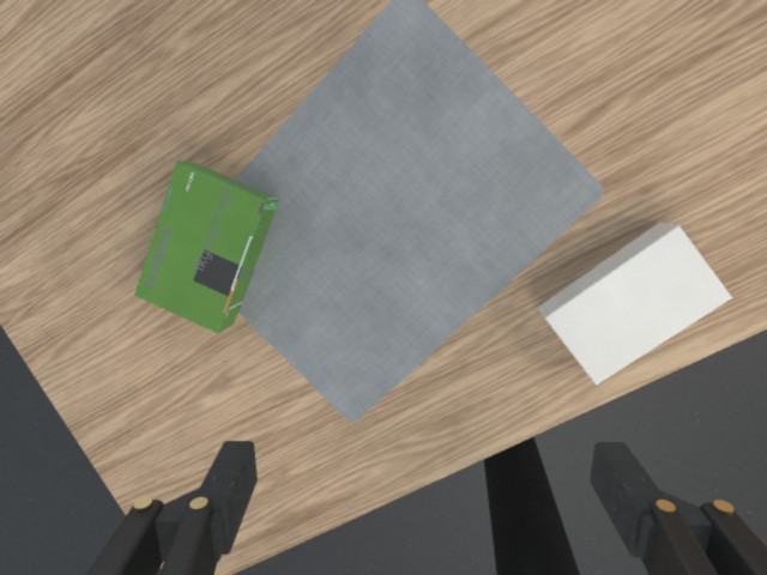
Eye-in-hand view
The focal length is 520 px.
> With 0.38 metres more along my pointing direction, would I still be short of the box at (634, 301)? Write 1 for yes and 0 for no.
0
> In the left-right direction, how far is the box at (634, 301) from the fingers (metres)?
0.157 metres right
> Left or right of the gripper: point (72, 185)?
Left
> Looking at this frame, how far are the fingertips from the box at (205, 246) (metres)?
0.284 metres
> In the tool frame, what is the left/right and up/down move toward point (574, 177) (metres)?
0.124 metres right / 0.068 metres up
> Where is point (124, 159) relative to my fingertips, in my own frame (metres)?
0.230 metres left / 0.078 metres up / 0.288 metres forward
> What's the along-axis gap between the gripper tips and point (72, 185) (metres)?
0.291 metres
